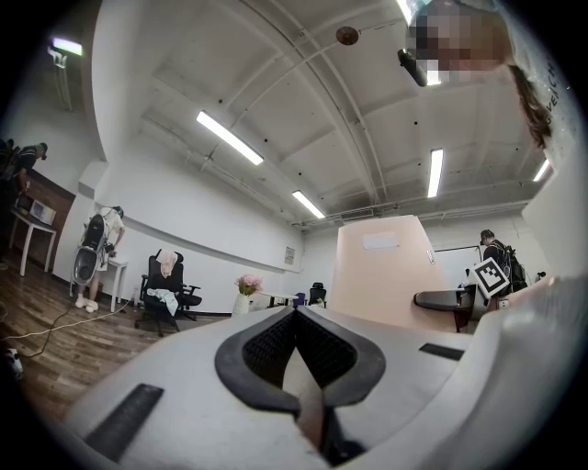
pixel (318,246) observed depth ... 494.7 cm
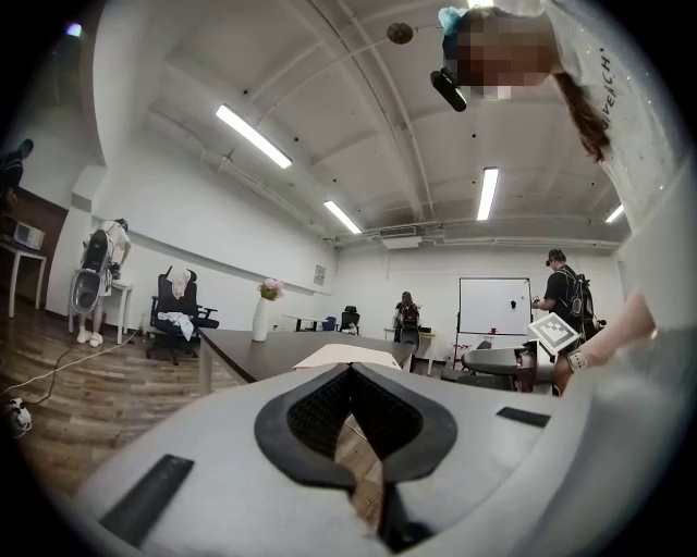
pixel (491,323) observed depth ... 212.2 cm
